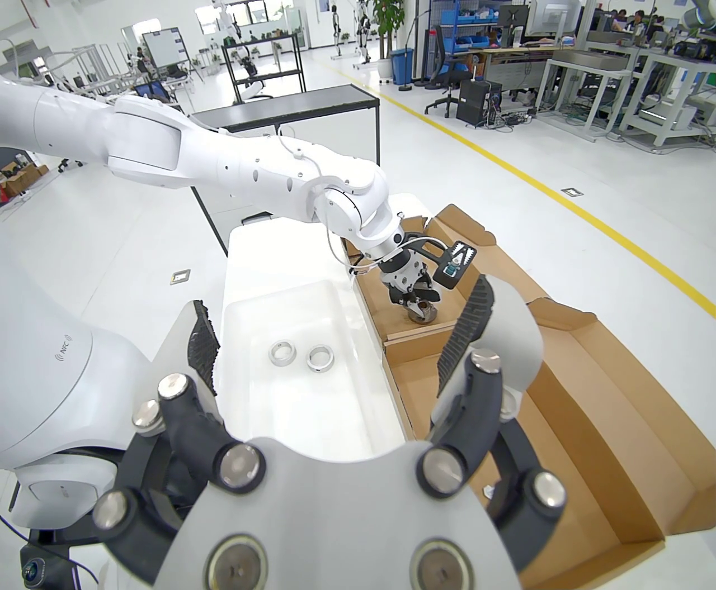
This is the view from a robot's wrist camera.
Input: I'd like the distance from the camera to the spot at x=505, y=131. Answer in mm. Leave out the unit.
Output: 2950
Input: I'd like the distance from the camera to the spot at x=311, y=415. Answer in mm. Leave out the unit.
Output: 421
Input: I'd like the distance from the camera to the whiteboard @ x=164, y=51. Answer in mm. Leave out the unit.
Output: 4077
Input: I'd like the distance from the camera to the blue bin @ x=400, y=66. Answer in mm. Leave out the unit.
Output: 4474
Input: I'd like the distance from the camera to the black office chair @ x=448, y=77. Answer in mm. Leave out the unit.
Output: 3352
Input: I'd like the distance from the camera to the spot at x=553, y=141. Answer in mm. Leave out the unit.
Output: 2667
